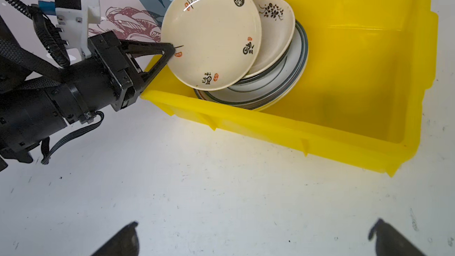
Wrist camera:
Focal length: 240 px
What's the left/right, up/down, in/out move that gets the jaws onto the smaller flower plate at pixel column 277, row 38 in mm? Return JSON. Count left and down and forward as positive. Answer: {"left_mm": -34, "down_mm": -2, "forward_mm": 303}
